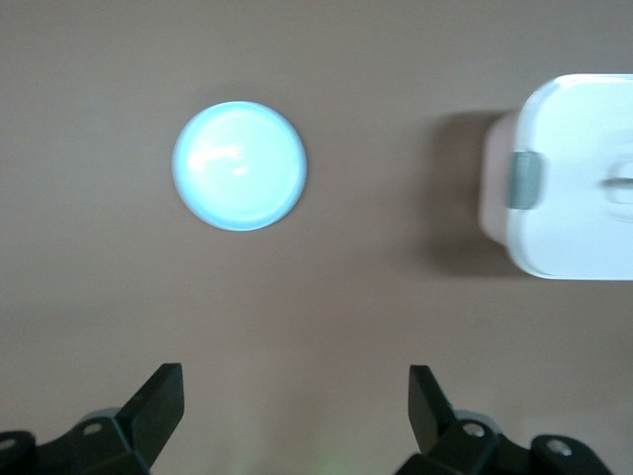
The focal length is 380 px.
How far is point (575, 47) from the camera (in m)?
0.56
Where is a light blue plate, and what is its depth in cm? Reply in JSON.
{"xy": [238, 152], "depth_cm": 56.2}
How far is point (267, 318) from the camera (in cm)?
62.0
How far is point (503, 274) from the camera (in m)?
0.62
